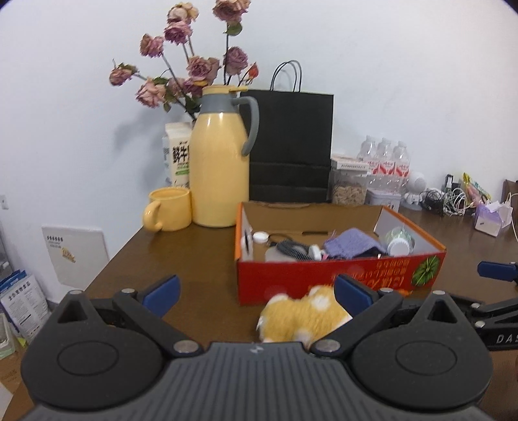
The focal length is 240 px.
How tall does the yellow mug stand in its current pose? ~76 mm
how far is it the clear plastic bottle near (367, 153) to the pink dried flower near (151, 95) ~652 mm
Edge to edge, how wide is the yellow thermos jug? ~132 mm
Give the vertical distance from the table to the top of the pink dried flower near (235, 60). ~417 mm
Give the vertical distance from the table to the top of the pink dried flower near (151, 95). ~333 mm
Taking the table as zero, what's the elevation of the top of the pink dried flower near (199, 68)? ~385 mm
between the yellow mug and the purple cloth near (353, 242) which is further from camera The yellow mug
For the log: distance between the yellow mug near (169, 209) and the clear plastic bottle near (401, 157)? ~731 mm
